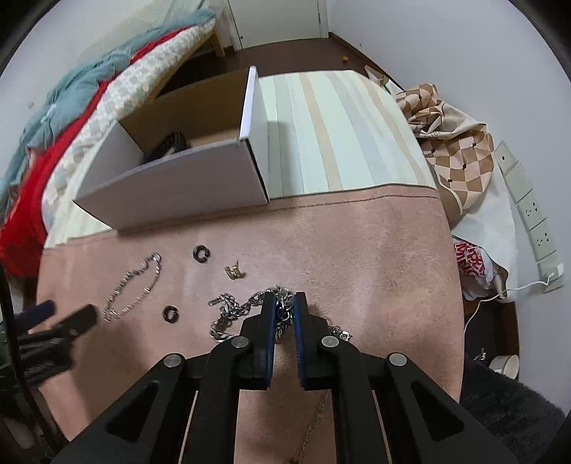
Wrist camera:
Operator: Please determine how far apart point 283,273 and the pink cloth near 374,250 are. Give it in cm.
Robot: Around 6.7 cm, point to point.
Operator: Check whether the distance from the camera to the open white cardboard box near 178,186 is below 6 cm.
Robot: no
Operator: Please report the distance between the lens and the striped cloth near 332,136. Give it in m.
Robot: The camera is 0.196 m from the striped cloth near 332,136.
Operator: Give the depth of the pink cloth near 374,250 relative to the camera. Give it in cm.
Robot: Somewhere near 14.8 cm.
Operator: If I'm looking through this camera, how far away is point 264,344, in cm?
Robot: Estimated at 7.4 cm.
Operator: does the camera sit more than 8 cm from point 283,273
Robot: yes
